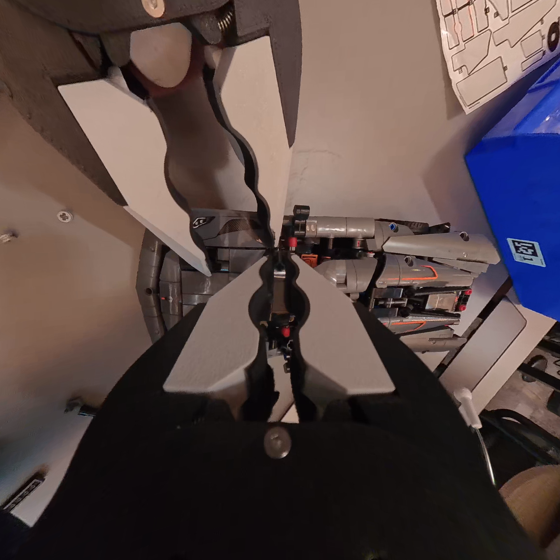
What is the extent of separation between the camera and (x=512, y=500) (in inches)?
5.73

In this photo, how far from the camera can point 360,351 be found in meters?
0.07

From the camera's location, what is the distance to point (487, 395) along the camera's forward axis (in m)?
0.40

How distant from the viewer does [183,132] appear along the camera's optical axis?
0.17 meters

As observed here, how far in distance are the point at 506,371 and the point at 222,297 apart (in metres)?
0.53

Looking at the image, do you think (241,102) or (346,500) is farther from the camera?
(241,102)

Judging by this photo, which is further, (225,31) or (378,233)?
(378,233)

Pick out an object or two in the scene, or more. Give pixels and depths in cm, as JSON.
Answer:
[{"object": "printed sheet", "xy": [497, 45], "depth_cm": 21.9}, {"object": "blue box", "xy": [521, 194], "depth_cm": 22.5}]

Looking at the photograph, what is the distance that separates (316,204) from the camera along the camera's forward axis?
0.711ft

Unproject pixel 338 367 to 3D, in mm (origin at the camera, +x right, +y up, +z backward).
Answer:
(17, -26, -69)

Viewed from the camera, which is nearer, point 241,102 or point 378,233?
point 241,102

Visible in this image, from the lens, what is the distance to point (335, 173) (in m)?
0.21

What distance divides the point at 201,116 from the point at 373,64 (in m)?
0.15

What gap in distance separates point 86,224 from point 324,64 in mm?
218

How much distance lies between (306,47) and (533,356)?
99.35 inches

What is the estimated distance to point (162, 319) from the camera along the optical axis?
0.580 ft

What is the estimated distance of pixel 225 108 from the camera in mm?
94

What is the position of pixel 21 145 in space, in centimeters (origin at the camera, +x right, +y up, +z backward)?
(-16.3, 8.5, -14.8)
